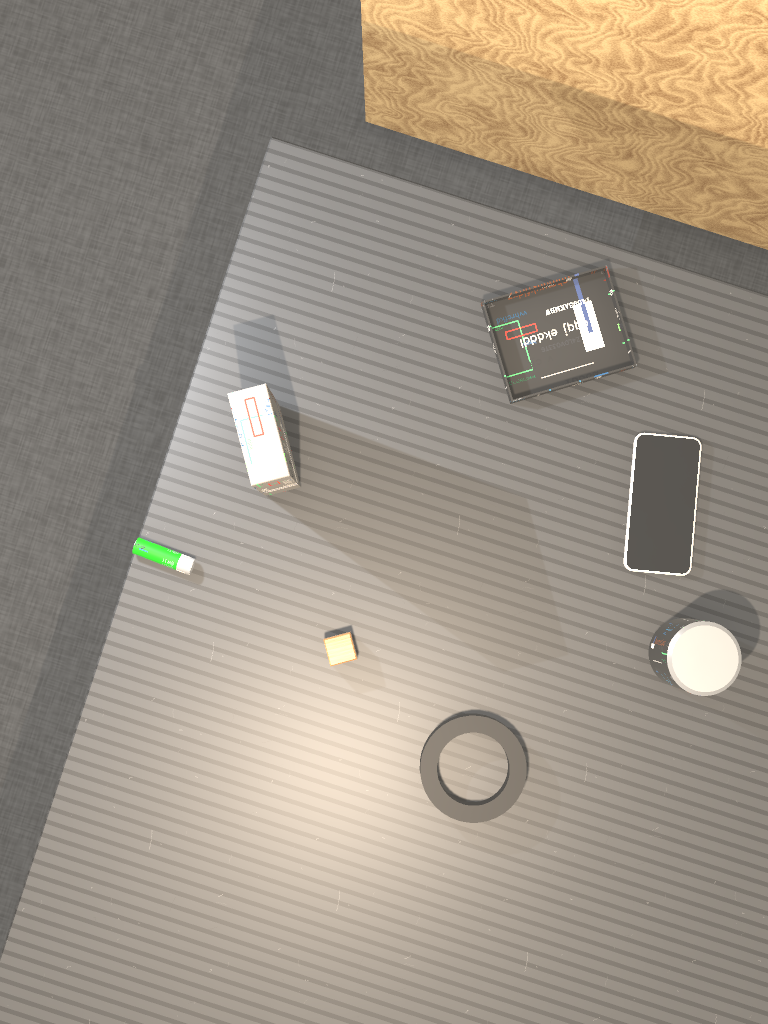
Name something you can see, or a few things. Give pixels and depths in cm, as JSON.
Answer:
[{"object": "box", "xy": [263, 440], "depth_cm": 138.6}, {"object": "battery", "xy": [163, 556], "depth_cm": 154.1}]

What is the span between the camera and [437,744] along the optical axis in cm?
152.6

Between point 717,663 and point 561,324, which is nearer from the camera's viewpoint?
point 717,663

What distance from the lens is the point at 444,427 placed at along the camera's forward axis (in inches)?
61.61

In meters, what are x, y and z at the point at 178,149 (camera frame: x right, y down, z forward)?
(-0.356, -0.628, 2.531)

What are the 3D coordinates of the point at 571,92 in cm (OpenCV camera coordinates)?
(26.8, -60.0, 208.8)

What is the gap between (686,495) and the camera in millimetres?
1553

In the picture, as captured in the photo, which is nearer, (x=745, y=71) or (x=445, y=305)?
(x=445, y=305)

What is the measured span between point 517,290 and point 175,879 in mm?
725

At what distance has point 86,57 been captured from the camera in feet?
8.327

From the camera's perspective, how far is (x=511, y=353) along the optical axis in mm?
1565

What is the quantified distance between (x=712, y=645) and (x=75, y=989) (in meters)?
0.754

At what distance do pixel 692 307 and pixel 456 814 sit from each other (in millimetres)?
595

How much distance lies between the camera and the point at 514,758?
152.6 cm

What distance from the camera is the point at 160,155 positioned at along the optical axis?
2530 mm

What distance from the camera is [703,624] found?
1447 mm

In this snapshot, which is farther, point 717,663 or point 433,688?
point 433,688

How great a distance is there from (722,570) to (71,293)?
1.389 meters
